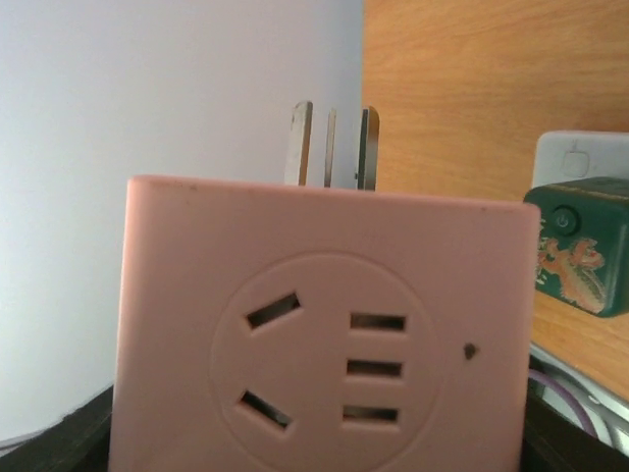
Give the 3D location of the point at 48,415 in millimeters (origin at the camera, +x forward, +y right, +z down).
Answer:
(584, -392, 264)

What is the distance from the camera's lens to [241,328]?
6.4 centimetres

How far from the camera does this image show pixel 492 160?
1.128 ft

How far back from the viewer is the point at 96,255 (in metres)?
0.537

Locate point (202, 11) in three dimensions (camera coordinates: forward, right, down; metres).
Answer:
(0.497, -0.142, -0.284)

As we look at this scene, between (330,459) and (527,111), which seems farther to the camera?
(527,111)

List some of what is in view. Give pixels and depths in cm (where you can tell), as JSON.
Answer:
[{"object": "power strip", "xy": [587, 157], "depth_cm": 23.7}, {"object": "metal prongs", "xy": [330, 147]}, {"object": "green cube adapter", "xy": [583, 247], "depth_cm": 18.8}]

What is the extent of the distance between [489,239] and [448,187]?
0.357 meters

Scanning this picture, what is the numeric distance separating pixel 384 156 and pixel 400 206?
458mm

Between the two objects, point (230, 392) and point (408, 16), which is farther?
point (408, 16)

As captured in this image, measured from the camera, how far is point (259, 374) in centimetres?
6.4

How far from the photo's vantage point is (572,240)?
192 mm

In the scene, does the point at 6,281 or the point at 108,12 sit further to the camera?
the point at 6,281

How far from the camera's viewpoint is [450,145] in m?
0.390

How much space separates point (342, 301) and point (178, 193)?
0.031m

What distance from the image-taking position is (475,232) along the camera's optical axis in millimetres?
64

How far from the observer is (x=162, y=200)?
62mm

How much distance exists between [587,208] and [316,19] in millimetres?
485
